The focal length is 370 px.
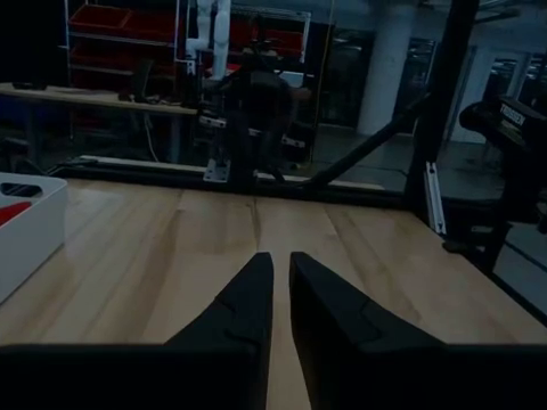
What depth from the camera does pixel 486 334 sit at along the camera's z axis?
41.5cm

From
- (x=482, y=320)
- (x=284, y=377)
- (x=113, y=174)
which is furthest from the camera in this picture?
(x=113, y=174)

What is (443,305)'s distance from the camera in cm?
46.0

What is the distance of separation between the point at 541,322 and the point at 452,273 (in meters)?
0.119

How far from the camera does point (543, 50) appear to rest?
169.91 inches

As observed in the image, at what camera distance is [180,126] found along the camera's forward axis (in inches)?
121.95

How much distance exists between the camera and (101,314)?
0.355m

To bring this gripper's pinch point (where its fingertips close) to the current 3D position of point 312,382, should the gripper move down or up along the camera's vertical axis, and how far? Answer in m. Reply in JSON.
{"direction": "down", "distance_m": 0.019}

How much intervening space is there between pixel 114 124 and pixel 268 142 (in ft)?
10.561

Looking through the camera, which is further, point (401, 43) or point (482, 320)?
point (401, 43)

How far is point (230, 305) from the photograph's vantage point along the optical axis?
0.071 m

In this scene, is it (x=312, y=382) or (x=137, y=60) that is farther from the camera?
(x=137, y=60)

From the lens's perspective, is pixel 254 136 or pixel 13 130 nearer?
pixel 254 136

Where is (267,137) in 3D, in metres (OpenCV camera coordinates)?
(-0.010, -0.100, 0.549)

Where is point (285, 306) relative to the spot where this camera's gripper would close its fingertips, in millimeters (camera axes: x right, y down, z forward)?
(9, 94, 303)

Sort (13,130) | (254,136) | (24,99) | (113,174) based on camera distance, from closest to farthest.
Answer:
(254,136) → (113,174) → (24,99) → (13,130)

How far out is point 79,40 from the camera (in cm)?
316.7

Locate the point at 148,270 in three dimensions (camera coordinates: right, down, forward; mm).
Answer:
(-153, 80, 442)

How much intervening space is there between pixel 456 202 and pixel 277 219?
433 millimetres

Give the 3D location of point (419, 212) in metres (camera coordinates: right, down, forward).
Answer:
(0.300, 0.016, 0.780)

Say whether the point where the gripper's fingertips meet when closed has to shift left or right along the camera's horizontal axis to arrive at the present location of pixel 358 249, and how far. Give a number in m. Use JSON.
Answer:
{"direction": "right", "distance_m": 0.127}

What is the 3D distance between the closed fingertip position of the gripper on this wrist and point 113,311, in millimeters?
313

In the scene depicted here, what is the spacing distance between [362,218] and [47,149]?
3550 millimetres

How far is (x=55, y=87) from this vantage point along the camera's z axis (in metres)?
3.205

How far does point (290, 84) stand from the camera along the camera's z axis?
57.7cm

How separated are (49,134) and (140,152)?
882 millimetres

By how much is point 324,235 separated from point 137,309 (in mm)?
339
